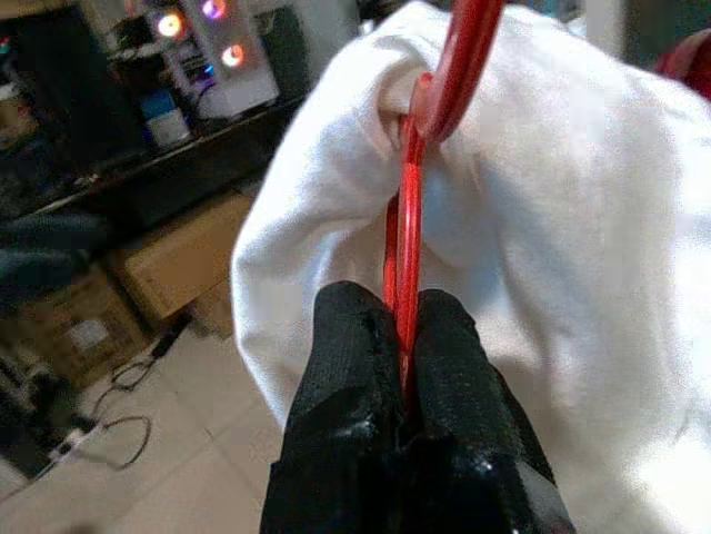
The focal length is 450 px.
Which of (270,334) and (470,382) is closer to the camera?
(470,382)

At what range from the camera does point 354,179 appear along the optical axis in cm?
9.8

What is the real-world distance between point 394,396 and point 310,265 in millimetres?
59

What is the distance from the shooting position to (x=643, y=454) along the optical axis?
0.12 m

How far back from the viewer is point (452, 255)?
11.2 cm

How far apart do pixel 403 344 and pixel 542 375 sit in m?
0.06

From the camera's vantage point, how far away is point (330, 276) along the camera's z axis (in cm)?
11.5

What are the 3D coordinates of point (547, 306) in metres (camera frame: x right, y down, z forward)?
(0.046, 0.011, 0.110)

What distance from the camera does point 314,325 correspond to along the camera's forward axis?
0.267 feet

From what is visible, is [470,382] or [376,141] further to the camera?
[376,141]

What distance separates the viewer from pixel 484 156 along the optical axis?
3.82 inches

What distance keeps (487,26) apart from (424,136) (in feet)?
0.07

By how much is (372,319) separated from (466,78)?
3.9cm

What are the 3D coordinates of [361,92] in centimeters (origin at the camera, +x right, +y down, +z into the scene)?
(0.1, -3.4, 9.0)

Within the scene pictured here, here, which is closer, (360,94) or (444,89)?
(444,89)

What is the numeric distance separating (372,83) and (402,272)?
3.9cm

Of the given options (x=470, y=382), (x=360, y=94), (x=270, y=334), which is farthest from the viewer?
(x=270, y=334)

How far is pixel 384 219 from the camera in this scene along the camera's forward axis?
4.22 inches

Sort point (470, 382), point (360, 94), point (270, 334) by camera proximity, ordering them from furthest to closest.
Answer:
point (270, 334) → point (360, 94) → point (470, 382)

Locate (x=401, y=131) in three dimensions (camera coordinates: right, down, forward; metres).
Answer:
(0.009, -0.025, 0.087)

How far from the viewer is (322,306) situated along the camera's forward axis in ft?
0.28

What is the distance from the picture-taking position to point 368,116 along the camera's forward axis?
0.09 m
